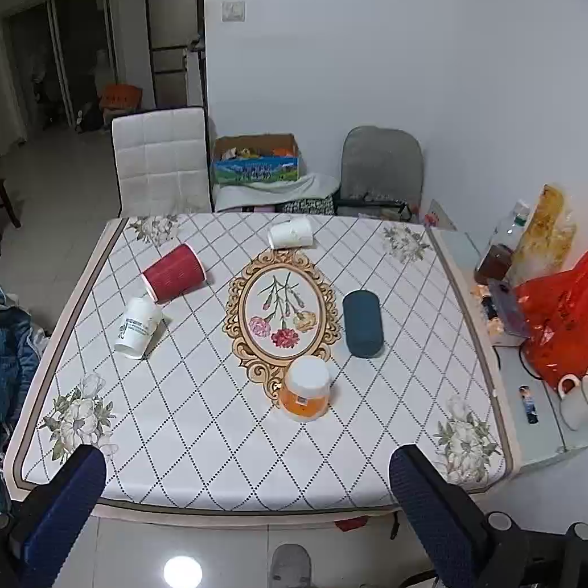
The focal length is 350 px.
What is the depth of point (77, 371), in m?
0.565
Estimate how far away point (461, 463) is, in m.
0.452
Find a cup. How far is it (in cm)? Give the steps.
Pixel: (140, 321)
Edge pixels: (123, 354), (150, 300)
Apparent size = sqrt((150 - 123)^2 + (354 - 300)^2) = 60 px
Physical size ≈ 10.2 cm
Distance = focal length * physical size / apparent size = 350 * 10.2 / 60 = 59.5 cm
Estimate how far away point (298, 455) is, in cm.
47.7
